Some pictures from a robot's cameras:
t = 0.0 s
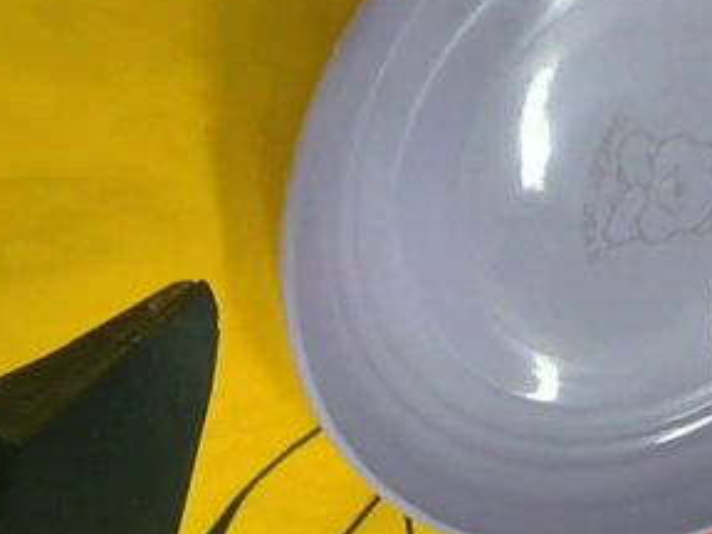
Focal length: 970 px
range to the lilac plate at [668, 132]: 23 cm.
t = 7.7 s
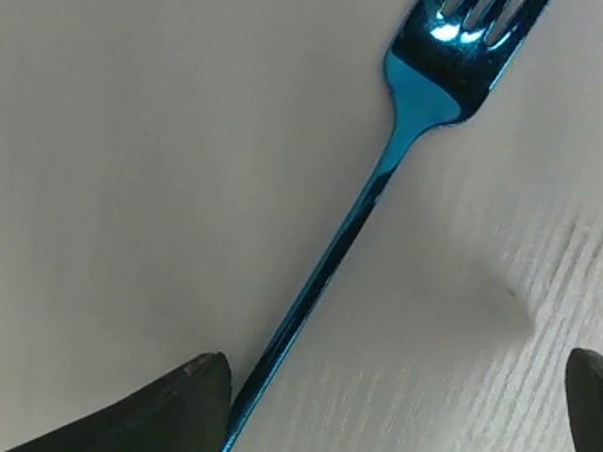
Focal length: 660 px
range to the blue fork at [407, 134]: 15 cm.
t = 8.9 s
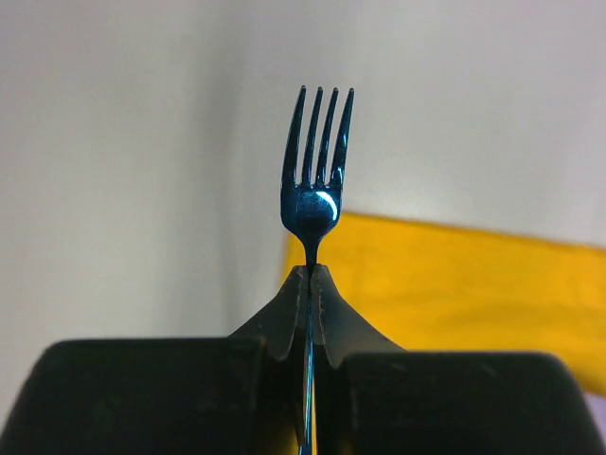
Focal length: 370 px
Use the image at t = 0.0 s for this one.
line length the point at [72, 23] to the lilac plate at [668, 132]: 14 cm.
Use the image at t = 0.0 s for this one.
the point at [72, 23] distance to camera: 19 cm.
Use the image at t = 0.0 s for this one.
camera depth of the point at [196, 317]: 14 cm.
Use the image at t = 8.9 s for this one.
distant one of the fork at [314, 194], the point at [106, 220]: The point at [106, 220].
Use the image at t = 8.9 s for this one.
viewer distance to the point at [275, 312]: 10 cm.
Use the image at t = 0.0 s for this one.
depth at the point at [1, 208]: 20 cm.
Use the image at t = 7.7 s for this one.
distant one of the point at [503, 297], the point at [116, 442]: The point at [503, 297].
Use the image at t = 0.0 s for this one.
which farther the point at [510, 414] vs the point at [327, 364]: The point at [510, 414].
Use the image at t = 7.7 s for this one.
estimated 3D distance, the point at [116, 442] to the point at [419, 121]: 9 cm.
